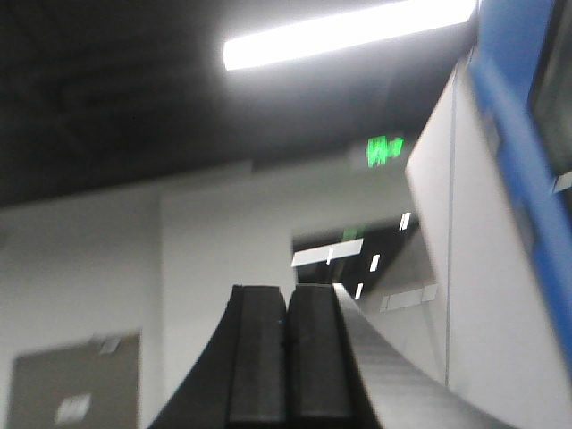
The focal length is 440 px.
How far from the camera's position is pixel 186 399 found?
7.6 cm

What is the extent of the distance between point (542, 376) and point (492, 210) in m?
0.400

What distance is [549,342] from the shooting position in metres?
0.994

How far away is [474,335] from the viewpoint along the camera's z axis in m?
1.309

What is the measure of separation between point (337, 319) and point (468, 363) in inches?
54.61

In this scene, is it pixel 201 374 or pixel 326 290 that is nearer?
pixel 201 374

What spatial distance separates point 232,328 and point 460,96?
120.7 centimetres

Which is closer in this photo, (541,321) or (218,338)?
(218,338)

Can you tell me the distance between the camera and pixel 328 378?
0.082 m

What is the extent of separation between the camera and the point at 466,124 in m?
1.170

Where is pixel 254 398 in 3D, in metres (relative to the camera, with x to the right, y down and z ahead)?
(-0.005, 0.034, 0.076)

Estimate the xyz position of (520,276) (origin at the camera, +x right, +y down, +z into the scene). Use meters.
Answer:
(0.560, 0.183, 1.066)

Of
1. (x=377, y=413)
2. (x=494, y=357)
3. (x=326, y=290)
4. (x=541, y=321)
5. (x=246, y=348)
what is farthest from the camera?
(x=494, y=357)

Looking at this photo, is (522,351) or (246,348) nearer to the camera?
(246,348)

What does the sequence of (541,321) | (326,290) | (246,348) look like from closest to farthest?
(246,348), (326,290), (541,321)

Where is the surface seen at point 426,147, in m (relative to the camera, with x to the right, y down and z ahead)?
(0.463, -0.175, 1.461)

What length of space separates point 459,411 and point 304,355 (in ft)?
0.096

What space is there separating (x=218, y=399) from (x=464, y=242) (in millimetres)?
1321

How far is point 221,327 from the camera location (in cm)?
10.2

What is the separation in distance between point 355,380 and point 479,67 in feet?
3.908

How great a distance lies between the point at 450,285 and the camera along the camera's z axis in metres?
1.317

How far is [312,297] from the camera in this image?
0.339ft

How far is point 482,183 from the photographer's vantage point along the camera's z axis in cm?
115.0
